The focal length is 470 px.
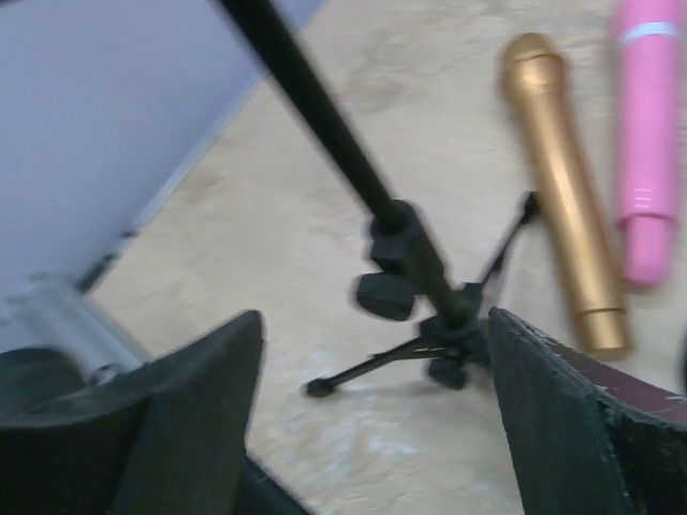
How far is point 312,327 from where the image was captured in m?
0.34

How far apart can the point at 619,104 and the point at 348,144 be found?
251 mm

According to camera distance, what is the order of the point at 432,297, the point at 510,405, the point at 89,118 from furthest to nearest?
the point at 89,118
the point at 432,297
the point at 510,405

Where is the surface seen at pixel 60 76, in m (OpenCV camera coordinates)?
(-0.261, -0.167, 0.450)

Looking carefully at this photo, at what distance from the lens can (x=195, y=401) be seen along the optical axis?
0.10 meters

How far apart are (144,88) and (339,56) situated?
0.21m

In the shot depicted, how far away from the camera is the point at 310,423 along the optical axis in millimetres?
303

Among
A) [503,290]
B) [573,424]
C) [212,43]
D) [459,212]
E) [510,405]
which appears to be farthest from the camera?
[212,43]

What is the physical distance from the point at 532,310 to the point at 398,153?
0.17 meters

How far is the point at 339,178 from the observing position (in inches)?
15.61

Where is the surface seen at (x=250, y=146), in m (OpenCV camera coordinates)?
(-0.091, -0.110, 0.471)

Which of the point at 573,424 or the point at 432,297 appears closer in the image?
the point at 573,424

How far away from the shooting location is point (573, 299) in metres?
0.24

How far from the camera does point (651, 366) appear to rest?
233 mm

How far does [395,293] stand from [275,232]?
0.859ft

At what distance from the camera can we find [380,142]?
396 millimetres

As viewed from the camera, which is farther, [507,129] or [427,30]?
[427,30]

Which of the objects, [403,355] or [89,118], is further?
[89,118]

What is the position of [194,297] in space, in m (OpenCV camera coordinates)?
(-0.124, 0.034, 0.402)

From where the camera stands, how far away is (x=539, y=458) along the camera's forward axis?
96 millimetres

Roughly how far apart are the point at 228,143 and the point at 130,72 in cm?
12.1

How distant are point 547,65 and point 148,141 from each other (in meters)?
0.42

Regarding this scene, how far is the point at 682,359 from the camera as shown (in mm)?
227
